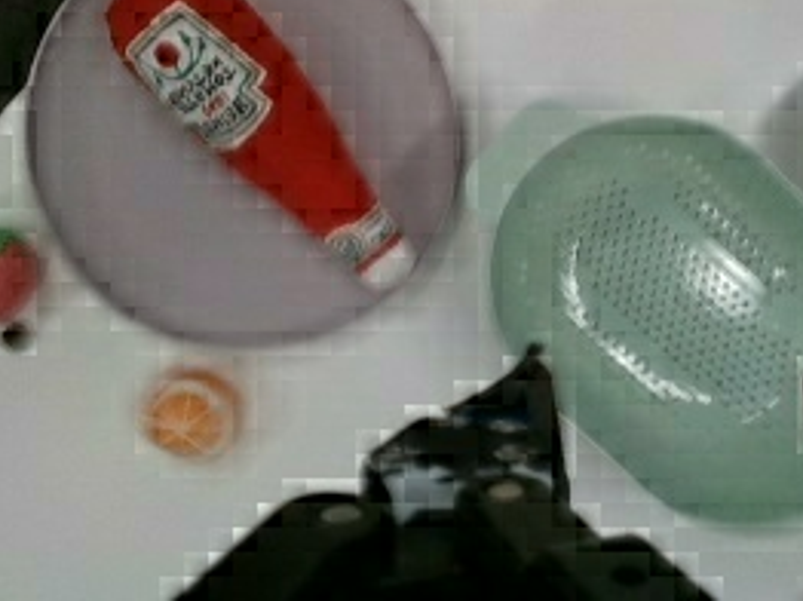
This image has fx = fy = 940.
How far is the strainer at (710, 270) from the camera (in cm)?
52.0
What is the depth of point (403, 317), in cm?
57.8
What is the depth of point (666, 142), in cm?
52.0
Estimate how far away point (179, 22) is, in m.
0.512
